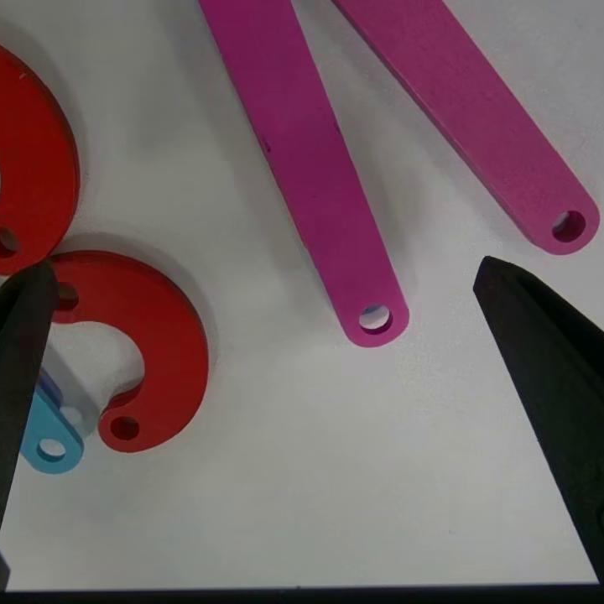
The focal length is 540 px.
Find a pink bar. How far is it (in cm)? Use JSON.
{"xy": [411, 30], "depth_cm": 13.2}
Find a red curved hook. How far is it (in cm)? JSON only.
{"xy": [131, 299], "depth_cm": 16.2}
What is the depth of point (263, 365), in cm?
17.8
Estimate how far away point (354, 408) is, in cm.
18.4
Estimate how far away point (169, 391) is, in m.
0.175
